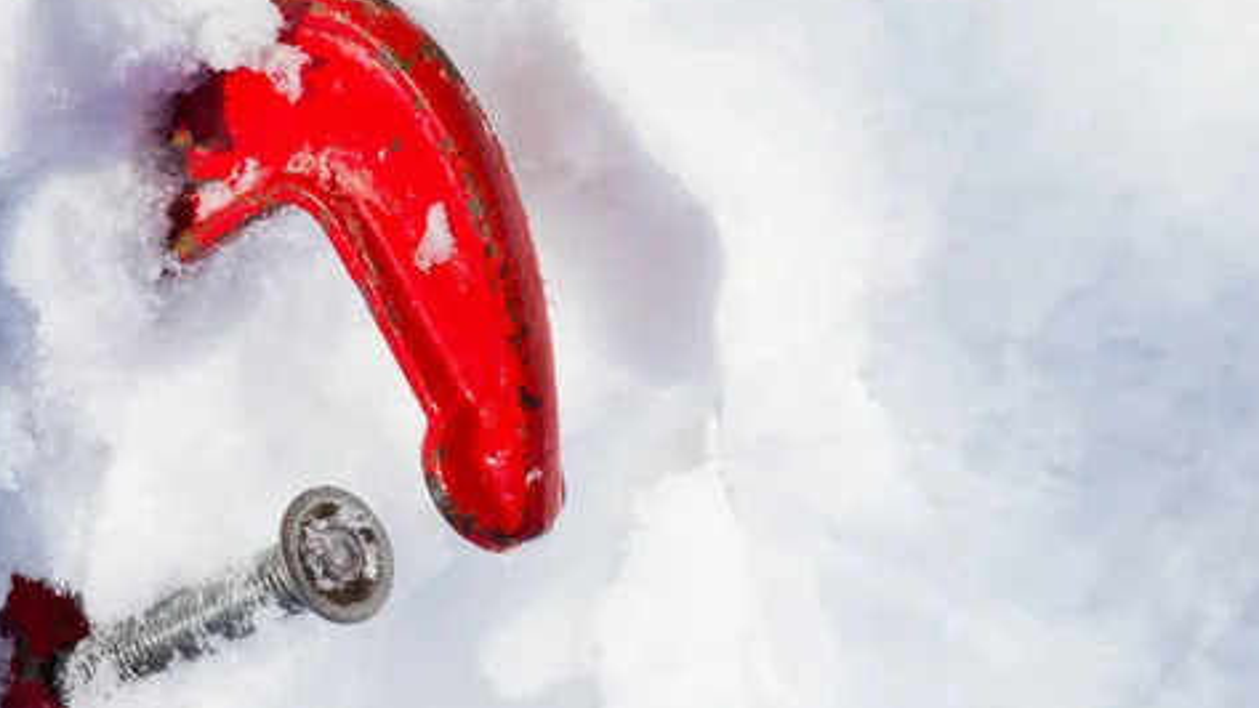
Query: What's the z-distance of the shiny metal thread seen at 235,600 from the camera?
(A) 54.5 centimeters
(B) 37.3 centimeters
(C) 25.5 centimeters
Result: (B) 37.3 centimeters
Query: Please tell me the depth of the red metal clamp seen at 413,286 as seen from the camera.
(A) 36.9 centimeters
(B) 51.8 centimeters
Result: (A) 36.9 centimeters
